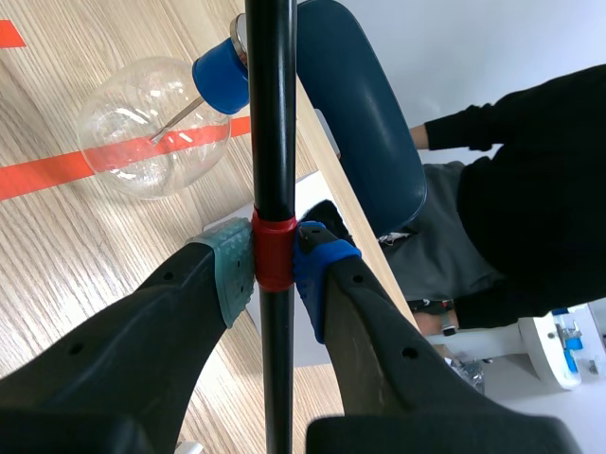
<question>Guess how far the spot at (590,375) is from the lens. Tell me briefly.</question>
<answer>Estimated at 75.2 inches.</answer>
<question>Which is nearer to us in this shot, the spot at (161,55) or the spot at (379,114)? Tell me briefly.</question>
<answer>Closer: the spot at (161,55)</answer>
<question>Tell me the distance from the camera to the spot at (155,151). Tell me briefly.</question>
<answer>Roughly 9.6 inches from the viewpoint.</answer>
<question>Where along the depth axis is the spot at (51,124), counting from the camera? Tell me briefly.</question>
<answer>10.4 inches, roughly.</answer>
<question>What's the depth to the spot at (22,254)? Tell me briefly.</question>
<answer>8.9 inches from the camera.</answer>
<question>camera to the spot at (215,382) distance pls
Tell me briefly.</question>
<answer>About 12.0 inches from the camera.</answer>
